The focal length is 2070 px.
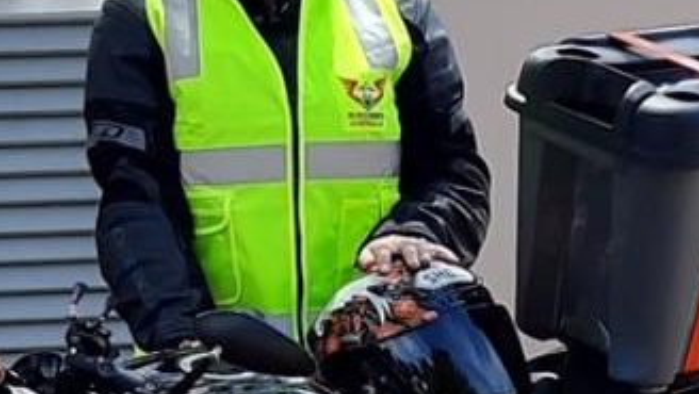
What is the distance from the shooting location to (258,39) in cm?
313

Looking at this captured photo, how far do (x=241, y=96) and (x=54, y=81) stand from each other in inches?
68.7

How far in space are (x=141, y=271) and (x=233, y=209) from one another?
19 centimetres

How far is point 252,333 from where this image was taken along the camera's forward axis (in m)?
2.21

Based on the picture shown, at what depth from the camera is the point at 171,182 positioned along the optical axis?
10.2ft

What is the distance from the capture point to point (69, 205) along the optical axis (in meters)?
4.80

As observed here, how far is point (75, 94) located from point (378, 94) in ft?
5.78

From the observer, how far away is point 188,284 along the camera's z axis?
3024 mm

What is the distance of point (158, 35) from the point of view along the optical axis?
122 inches

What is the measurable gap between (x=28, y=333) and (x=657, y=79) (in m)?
2.33

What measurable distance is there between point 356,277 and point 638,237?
0.51m

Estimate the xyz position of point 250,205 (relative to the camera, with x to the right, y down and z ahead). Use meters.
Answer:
(-0.15, 0.01, 3.10)

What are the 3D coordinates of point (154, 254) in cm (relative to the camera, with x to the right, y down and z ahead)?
(-28, 8, 300)

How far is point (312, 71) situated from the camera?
10.2ft

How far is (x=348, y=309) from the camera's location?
2746mm

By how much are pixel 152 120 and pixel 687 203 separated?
0.83 metres

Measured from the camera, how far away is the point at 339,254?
317cm

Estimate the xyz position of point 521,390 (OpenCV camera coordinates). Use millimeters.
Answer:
(226, 256, 2755)
